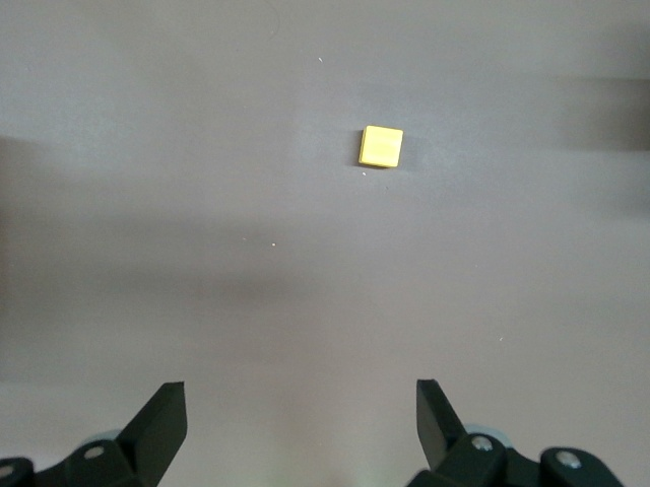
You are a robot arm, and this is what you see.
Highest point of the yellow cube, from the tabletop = 4cm
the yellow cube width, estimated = 5cm
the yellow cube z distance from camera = 53cm
